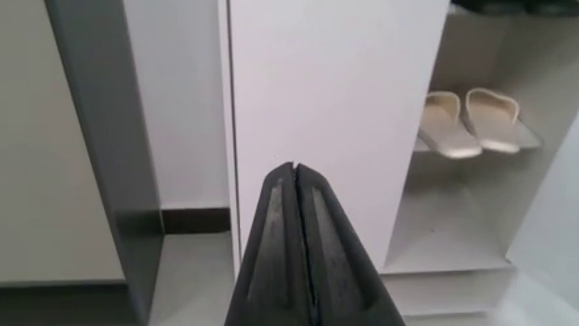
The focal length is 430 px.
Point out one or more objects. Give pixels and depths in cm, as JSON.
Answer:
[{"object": "cream slippers", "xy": [480, 124], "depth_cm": 73.9}]

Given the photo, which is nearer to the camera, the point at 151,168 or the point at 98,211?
the point at 98,211

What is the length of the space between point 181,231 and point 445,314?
0.613m

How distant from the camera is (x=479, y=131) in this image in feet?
2.366

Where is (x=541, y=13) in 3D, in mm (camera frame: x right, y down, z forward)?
(307, -181, 564)

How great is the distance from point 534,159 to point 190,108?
62.6cm

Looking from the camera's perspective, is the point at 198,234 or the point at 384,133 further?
the point at 198,234

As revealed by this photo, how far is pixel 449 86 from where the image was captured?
0.883 meters

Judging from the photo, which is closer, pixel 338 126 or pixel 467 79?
pixel 338 126

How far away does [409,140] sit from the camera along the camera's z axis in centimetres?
62.2

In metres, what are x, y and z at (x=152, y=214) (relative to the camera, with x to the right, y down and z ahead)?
(-0.294, 0.111, 0.898)

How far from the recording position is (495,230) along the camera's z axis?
85.2cm

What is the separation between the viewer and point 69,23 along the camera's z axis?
51.4 cm

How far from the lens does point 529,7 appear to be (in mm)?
566

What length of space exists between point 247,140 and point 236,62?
111 millimetres

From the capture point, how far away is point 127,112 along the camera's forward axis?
0.739 m

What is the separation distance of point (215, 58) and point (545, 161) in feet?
1.934

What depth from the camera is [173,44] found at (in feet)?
2.601
